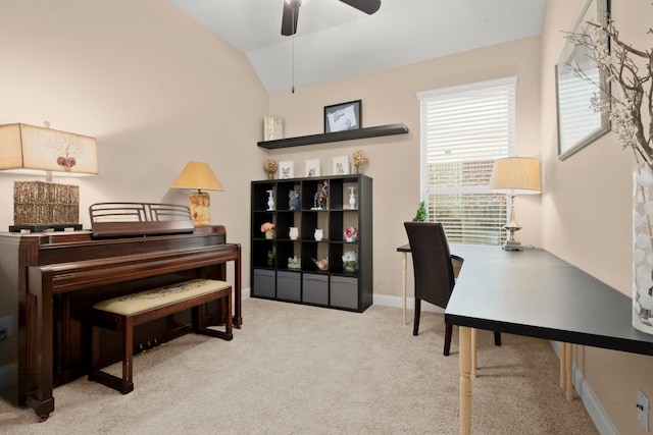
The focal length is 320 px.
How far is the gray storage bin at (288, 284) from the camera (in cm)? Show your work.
Endpoints: (288, 271), (288, 301)
Real size: about 34.0 cm
Size in pixels = 301 - 271 = 30 px
Depth = focal length * real size / size in pixels = 320 * 34.0 / 30 = 362.7 cm
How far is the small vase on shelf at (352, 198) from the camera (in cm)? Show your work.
Endpoints: (352, 186), (352, 209)
Real size: about 25.1 cm
Size in pixels = 209 - 186 = 23 px
Depth = focal length * real size / size in pixels = 320 * 25.1 / 23 = 349.2 cm
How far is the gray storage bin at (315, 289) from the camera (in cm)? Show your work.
Endpoints: (315, 274), (315, 304)
Real size: about 33.7 cm
Size in pixels = 304 - 274 = 30 px
Depth = focal length * real size / size in pixels = 320 * 33.7 / 30 = 359.5 cm
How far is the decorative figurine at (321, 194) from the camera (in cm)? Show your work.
Endpoints: (324, 180), (320, 209)
Real size: about 35.0 cm
Size in pixels = sqrt((324 - 320)^2 + (209 - 180)^2) = 29 px
Depth = focal length * real size / size in pixels = 320 * 35.0 / 29 = 386.2 cm
